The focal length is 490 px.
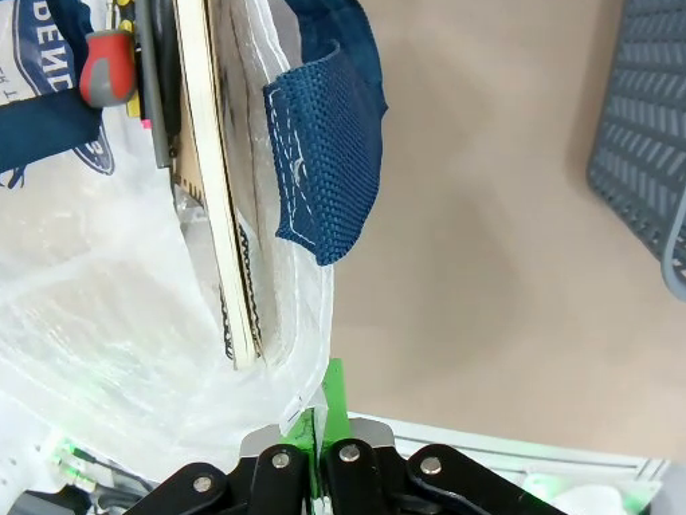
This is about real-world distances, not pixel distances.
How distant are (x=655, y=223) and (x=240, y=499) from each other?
0.662 feet

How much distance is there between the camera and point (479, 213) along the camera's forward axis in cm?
32.3

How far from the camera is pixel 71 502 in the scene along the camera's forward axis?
676mm

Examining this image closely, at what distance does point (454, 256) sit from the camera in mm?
337

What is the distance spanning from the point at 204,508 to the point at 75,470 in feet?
2.321

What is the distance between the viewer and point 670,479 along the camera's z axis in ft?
1.809

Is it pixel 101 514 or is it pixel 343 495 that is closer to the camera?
pixel 343 495

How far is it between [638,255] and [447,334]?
161 mm

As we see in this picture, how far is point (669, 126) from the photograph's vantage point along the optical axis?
0.605ft

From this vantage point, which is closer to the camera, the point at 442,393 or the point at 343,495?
the point at 343,495

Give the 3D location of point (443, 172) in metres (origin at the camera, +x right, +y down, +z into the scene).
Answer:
(0.067, -0.057, 0.316)

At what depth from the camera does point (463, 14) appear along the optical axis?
0.277 m

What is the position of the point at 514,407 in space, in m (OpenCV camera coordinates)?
(0.145, 0.125, 0.379)

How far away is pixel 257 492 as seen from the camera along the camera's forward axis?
0.301 feet

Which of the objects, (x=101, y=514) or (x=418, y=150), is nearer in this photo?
(x=418, y=150)

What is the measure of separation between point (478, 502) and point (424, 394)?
306 millimetres

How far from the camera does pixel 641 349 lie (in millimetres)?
346
